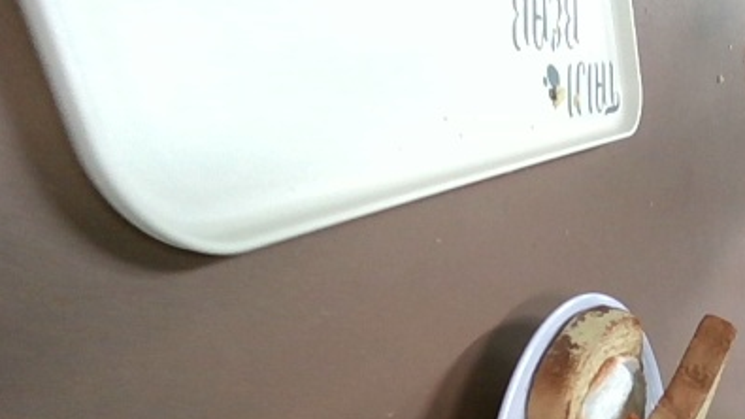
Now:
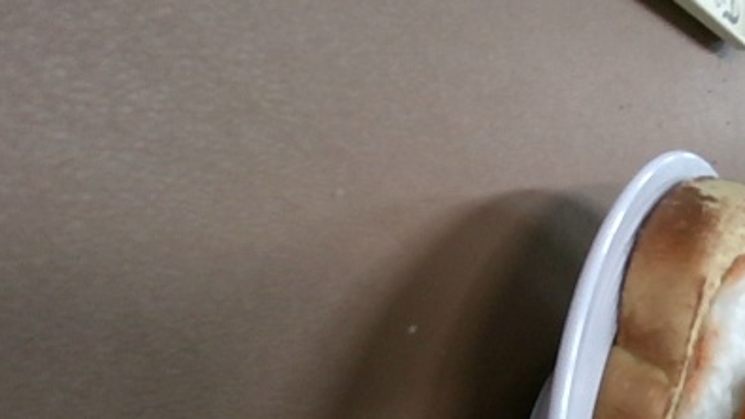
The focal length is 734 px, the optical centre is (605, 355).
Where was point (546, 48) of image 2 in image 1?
[479, 254]
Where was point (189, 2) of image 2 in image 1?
[320, 376]
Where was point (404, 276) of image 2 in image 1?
out of view
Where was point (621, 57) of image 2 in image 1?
[529, 215]
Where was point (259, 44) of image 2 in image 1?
[347, 372]
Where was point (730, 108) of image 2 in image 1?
[622, 174]
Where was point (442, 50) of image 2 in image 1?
[424, 305]
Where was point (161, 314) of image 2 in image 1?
out of view
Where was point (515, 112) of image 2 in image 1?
[468, 307]
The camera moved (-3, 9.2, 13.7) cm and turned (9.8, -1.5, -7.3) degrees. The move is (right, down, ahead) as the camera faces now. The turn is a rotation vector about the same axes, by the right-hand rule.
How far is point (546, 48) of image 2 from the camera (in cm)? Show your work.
In image 1: (479, 254)
Lens distortion: small
Corrected for the turn = (479, 254) rotated by (-9.8, 1.5, 7.3) degrees = (506, 366)
Parallax in y = 366 − 48 = 318 px
Pixels from centre = 366 − 355 = 11 px
Depth = (focal length × move down − pixels from centre × move ahead) / parallax = (734 × 9.2 − 11 × 13.7) / 318 = (6752.8 − 150.7) / 318 = 6602.1 / 318 = 20.8 cm
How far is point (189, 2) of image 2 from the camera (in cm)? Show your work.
In image 1: (320, 376)
Lens distortion: small
Corrected for the turn = (320, 376) rotated by (-9.8, 1.5, 7.3) degrees = (329, 467)
Parallax in y = 467 − 2 = 465 px
Pixels from centre = 467 − 355 = 112 px
Depth = (focal length × move down − pixels from centre × move ahead) / parallax = (734 × 9.2 − 112 × 13.7) / 465 = (6752.8 − 1534.4) / 465 = 5218.4 / 465 = 11.2 cm
